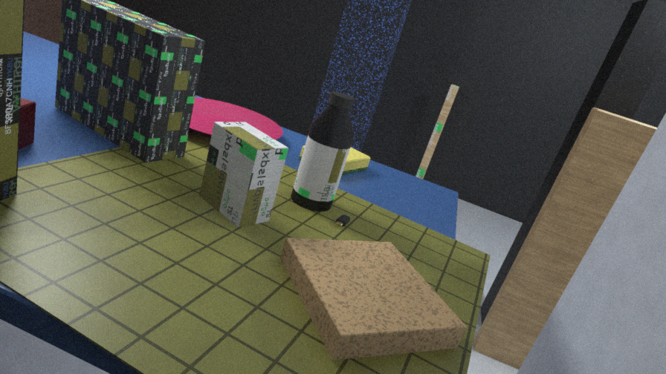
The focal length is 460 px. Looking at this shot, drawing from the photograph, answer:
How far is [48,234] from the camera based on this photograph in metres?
0.397

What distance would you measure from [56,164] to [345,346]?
0.385 meters

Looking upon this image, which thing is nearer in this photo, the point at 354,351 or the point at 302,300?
the point at 354,351

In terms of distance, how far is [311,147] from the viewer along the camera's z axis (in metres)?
0.574

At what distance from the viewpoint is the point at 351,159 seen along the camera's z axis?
0.766 m

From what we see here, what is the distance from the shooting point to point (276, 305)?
0.398 metres

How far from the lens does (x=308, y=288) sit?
0.404 metres

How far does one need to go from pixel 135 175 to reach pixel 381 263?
307mm

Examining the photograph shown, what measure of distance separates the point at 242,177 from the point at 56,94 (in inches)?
14.37

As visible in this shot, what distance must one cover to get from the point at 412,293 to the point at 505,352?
67.52 inches

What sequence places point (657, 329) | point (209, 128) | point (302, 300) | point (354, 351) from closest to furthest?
1. point (354, 351)
2. point (302, 300)
3. point (657, 329)
4. point (209, 128)

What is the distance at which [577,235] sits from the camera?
5.568 feet

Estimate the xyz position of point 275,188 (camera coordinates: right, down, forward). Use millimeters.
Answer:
(-65, 2, 516)

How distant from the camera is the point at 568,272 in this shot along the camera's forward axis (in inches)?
68.66

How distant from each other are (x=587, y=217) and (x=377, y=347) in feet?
5.164

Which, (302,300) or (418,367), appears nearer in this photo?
(418,367)

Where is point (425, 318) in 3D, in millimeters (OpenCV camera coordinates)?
(80, 115, 400)

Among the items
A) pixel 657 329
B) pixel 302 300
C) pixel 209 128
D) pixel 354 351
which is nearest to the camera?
pixel 354 351

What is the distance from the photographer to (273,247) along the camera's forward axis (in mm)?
485

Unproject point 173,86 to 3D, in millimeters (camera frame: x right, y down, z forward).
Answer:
(-197, -124, 567)

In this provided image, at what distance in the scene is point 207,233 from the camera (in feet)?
1.550

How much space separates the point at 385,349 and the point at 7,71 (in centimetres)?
38.7
